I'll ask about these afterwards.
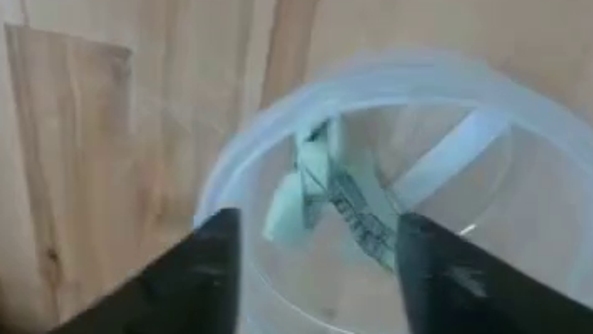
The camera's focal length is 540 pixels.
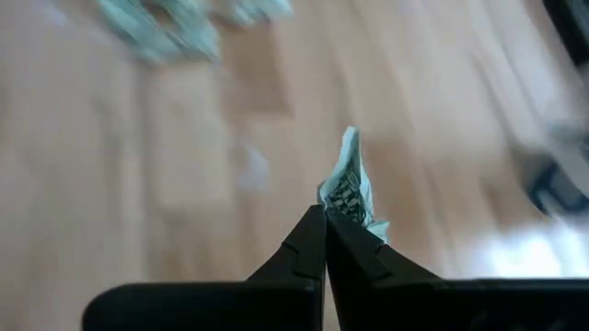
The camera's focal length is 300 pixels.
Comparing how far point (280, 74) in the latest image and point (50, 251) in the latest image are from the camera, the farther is point (280, 74) in the latest image.
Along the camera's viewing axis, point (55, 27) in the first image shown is 16cm out.
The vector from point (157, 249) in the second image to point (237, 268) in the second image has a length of 4cm.
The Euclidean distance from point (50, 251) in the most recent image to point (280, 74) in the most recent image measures 15cm.
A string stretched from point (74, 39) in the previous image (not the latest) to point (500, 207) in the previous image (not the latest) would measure 14cm.
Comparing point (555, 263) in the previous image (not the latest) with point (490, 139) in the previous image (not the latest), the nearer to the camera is point (490, 139) in the previous image (not the latest).
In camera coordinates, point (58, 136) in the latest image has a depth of 14cm.
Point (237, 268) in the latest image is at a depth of 15cm.
